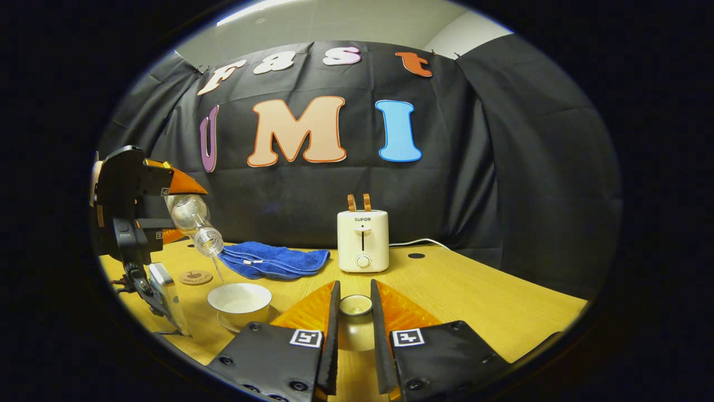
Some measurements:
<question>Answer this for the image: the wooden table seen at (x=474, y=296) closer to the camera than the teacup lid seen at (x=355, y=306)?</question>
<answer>No</answer>
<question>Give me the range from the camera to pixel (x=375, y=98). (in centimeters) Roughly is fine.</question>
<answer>65 centimeters</answer>
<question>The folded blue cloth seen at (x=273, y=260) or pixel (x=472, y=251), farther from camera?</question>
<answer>Pixel (x=472, y=251)</answer>
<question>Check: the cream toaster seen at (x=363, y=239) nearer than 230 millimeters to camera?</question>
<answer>No</answer>
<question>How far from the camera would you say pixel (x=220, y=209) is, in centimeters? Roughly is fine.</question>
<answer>62 centimeters</answer>
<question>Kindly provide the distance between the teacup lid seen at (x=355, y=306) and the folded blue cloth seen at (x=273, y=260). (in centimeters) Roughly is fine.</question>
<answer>42 centimeters</answer>
